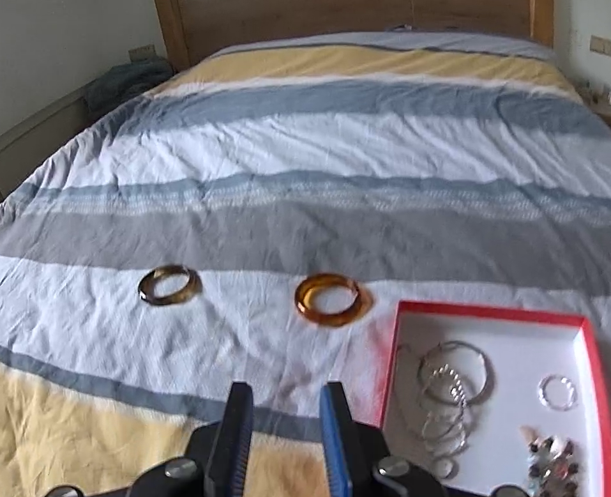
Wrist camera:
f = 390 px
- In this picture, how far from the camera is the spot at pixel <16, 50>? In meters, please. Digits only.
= 1.273
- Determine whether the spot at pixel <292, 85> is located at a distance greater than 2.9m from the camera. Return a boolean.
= False
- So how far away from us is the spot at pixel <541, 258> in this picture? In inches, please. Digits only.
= 17.5
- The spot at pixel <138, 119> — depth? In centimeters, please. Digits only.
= 120.1
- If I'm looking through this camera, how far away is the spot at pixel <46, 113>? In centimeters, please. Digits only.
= 152.4
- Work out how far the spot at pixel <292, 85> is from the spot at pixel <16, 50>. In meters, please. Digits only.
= 1.330
